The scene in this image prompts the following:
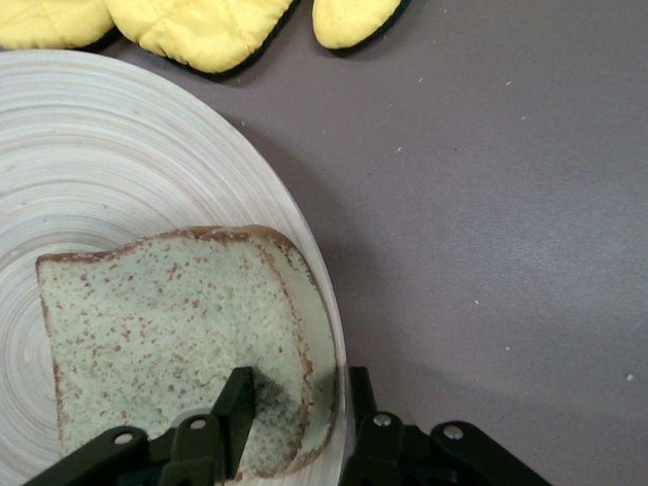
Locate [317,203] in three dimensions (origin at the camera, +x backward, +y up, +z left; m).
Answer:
(-0.202, 0.020, 0.003)

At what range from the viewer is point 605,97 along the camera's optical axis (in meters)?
0.19

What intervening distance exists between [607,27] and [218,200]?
201mm

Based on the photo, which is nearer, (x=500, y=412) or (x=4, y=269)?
(x=500, y=412)

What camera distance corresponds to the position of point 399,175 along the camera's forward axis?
0.647 ft

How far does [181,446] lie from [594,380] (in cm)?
18.1

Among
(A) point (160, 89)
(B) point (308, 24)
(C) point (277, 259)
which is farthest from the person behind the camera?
(B) point (308, 24)

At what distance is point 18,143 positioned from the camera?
19.9cm

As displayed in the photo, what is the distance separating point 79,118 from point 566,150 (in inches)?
9.21

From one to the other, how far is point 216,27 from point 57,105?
0.09m

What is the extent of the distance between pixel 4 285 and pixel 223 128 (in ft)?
0.50

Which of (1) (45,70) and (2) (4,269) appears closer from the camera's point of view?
(1) (45,70)

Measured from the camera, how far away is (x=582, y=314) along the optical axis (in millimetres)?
184

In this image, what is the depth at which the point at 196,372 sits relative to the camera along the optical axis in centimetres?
16.9

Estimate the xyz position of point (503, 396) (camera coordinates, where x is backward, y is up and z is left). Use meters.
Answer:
(-0.187, -0.073, -0.085)

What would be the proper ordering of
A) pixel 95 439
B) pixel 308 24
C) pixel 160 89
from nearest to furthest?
pixel 95 439 < pixel 160 89 < pixel 308 24

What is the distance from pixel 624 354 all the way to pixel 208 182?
21.0cm

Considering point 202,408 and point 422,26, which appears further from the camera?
point 422,26

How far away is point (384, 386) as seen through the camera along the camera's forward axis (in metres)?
0.20

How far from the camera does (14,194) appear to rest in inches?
8.15

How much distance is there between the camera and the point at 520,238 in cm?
18.9

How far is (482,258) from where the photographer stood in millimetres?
191

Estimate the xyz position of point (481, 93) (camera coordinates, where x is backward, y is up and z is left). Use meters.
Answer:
(-0.193, 0.073, -0.077)
